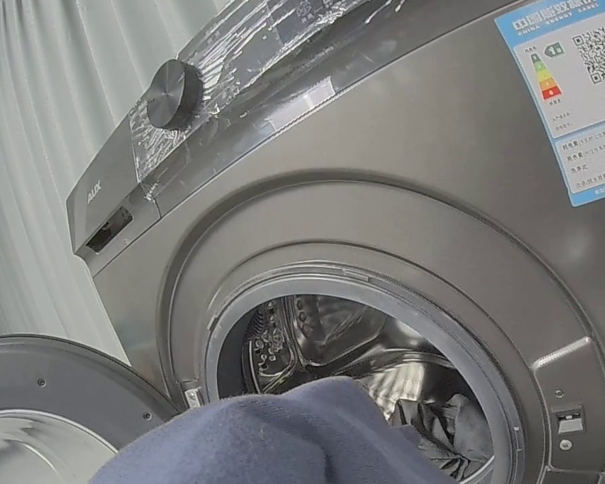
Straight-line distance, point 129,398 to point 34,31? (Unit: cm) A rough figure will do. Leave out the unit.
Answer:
186
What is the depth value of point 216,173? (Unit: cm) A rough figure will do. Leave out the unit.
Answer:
28
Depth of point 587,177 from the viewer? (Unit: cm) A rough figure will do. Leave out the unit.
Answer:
16
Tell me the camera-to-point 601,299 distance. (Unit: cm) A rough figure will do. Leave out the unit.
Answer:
16
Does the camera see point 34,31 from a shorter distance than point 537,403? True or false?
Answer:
False
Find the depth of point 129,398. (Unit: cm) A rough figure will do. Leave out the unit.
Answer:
35
